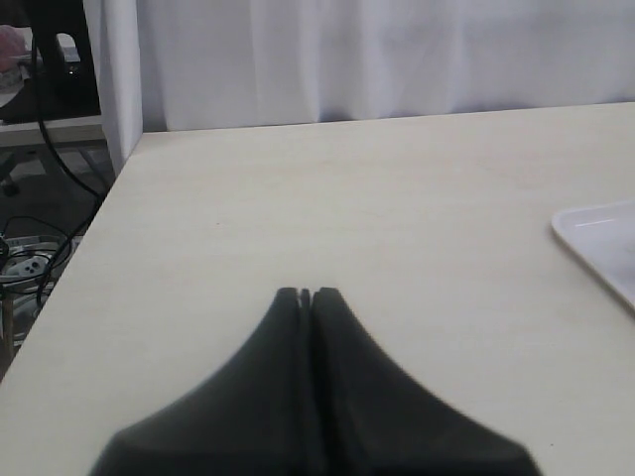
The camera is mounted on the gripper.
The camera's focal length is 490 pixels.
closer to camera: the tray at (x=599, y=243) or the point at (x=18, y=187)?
The tray at (x=599, y=243) is nearer the lens.

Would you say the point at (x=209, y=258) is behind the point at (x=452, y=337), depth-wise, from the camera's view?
Yes

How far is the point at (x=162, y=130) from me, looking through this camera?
It's roughly 68 cm from the lens.

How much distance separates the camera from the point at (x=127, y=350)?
Approximately 35 cm.

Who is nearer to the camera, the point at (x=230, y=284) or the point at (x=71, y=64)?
The point at (x=230, y=284) is nearer the lens.

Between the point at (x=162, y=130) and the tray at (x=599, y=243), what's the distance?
roughly 54 cm

